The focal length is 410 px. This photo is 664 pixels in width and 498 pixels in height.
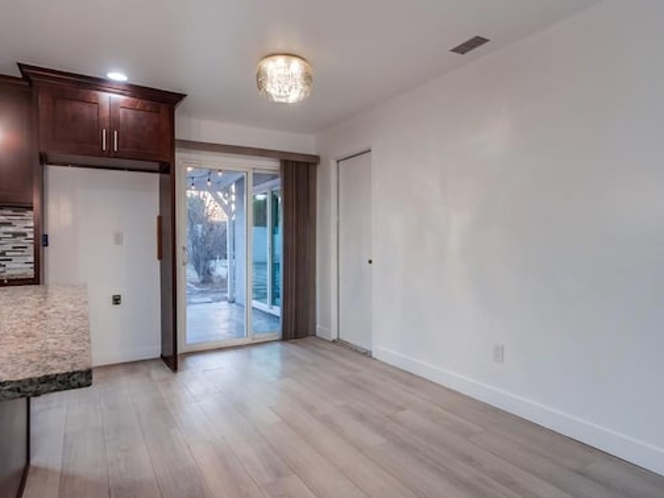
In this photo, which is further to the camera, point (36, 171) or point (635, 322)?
point (36, 171)

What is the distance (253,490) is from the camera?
200 centimetres

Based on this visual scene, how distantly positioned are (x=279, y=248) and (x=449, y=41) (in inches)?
120

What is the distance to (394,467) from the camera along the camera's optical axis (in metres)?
2.19

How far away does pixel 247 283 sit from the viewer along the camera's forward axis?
4846mm

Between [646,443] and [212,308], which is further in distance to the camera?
[212,308]

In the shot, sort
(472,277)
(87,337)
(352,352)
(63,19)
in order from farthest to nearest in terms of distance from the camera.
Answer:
(352,352)
(472,277)
(63,19)
(87,337)

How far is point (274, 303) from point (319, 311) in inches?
28.6

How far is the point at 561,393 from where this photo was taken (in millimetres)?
2516

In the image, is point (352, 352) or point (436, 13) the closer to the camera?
point (436, 13)

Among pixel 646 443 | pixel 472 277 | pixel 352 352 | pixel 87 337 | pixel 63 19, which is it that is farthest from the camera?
pixel 352 352

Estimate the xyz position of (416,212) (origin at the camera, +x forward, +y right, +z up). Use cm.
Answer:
(364, 76, 32)

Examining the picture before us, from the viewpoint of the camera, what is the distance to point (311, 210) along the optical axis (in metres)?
5.11

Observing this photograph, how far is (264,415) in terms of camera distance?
112 inches

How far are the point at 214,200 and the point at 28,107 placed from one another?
72.0 inches

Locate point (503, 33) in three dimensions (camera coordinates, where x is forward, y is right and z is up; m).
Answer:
(2.63, 1.12, 1.40)

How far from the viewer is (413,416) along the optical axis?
2.79m

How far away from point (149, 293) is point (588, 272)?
3.89 meters

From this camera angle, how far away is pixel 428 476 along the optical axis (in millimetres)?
2094

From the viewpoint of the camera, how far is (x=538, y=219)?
8.68 feet

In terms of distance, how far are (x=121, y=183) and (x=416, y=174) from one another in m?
2.87

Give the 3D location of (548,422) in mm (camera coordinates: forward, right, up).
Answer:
(2578, 1394, -1113)

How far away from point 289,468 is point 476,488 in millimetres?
963
